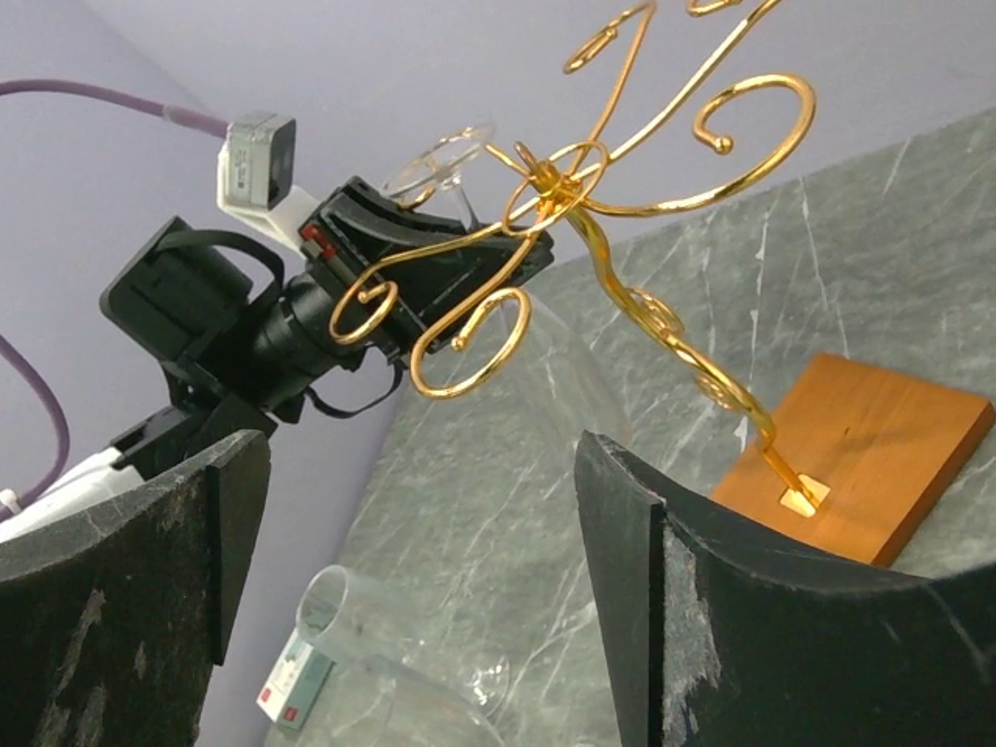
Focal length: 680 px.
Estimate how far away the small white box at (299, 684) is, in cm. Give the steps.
Real size ≈ 5.6 cm
Edges: (273, 670), (317, 693)
Size in pixels = √((317 - 273)² + (693 - 670)²) = 50 px
Distance = focal length · real size / size in pixels = 680 · 5.6 / 50 = 76.2 cm
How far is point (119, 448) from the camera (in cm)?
37.2
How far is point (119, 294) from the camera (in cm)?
36.1
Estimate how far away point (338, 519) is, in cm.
87.6
